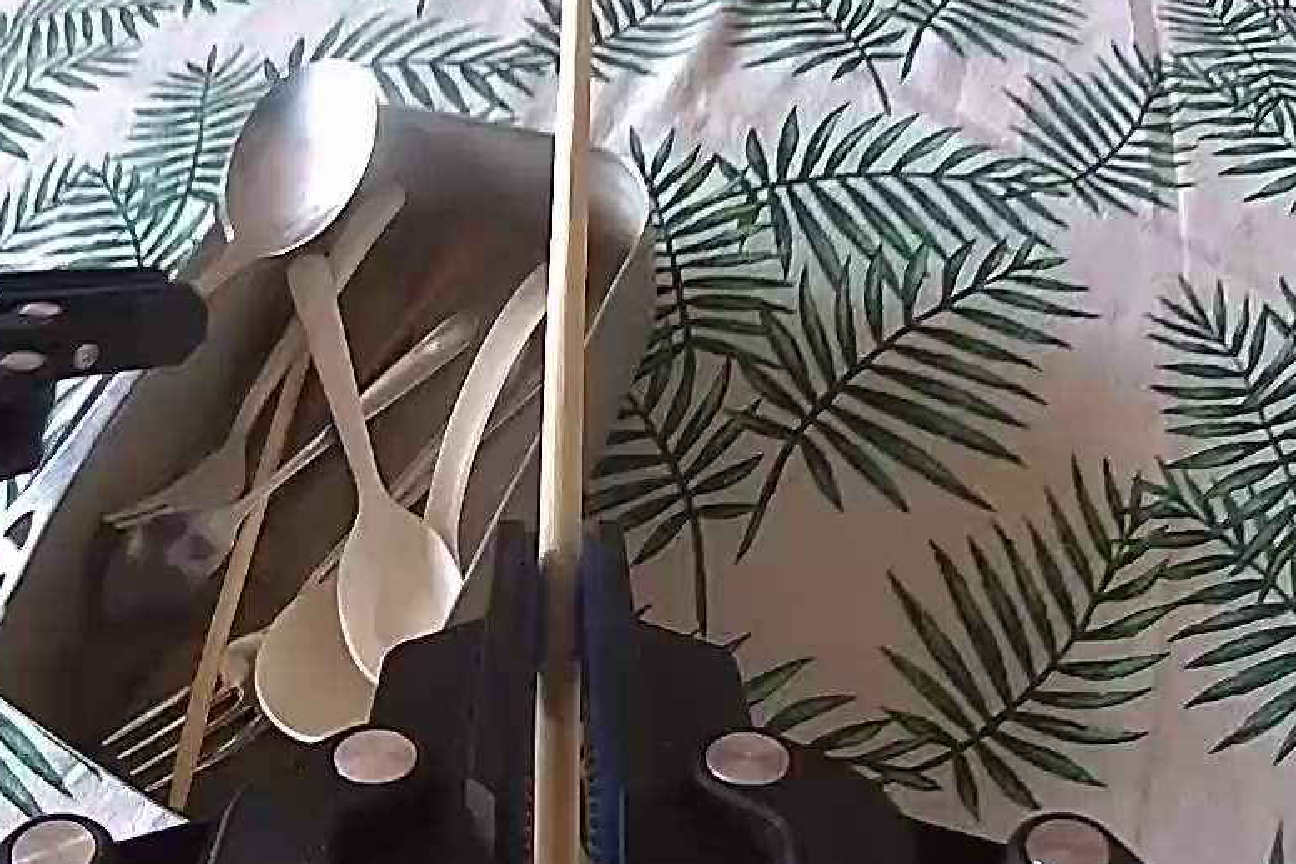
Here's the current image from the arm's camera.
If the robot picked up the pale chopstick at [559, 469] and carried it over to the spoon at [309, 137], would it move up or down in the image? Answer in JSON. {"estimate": "up"}
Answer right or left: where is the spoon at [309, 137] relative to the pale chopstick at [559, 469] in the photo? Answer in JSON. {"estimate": "left"}
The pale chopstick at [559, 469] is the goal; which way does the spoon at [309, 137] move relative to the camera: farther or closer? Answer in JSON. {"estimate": "closer"}
